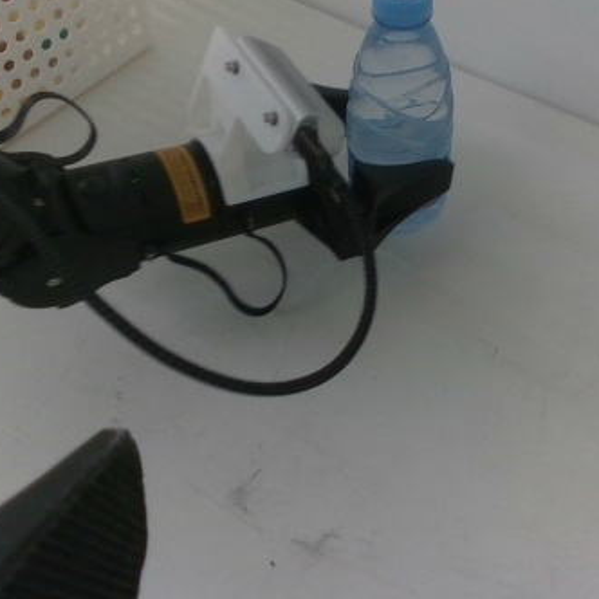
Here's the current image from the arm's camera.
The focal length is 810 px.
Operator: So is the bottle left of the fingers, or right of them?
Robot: right
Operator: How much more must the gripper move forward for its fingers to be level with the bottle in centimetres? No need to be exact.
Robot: about 35 cm
